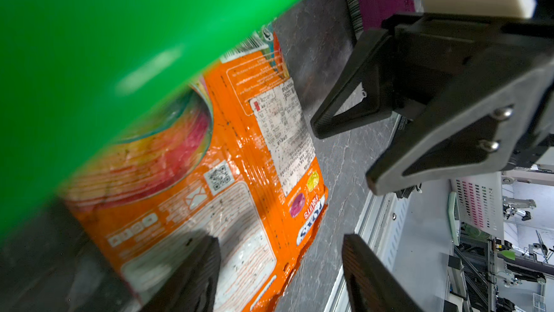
| end effector lateral offset to the orange bag at [213, 168] | 3 cm left |
| forward TCP travel left to the orange bag at [213, 168] | 2 cm |
